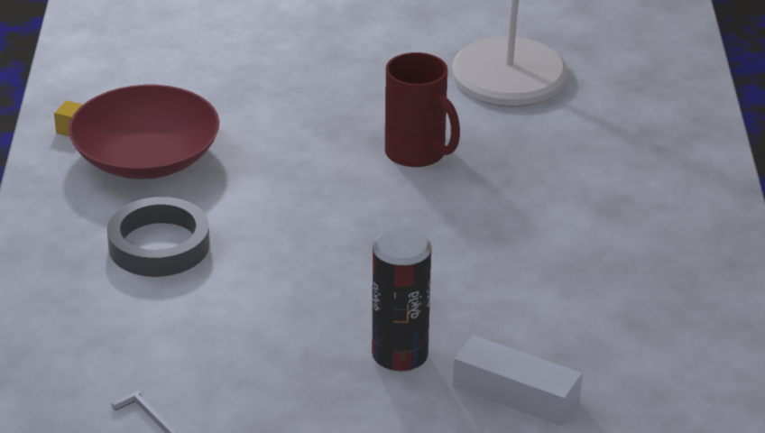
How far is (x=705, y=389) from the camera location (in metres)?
1.857

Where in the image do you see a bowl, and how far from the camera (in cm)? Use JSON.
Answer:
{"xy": [144, 130], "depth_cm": 218.3}

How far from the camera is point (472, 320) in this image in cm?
193.4

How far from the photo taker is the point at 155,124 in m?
2.186

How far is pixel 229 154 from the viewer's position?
2.156 meters

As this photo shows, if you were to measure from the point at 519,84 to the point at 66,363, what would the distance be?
25.27 inches

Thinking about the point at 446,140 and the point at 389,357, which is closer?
the point at 389,357

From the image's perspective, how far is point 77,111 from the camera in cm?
214.7

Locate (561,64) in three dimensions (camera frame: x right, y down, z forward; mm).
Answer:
(203, -172, 2274)

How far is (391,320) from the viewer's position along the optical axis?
1832 millimetres

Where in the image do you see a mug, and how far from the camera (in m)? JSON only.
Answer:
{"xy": [418, 110], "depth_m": 2.097}

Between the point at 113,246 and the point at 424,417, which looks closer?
the point at 424,417

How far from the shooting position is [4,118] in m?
3.358

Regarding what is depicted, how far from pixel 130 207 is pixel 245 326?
7.95 inches

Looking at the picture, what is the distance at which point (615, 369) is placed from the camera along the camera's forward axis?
73.95 inches

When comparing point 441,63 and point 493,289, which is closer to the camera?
point 493,289

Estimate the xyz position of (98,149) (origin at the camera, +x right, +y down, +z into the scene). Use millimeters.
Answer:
(-303, -72, 2146)

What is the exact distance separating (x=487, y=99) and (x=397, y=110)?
0.163 meters

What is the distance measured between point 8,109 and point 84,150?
1301 millimetres
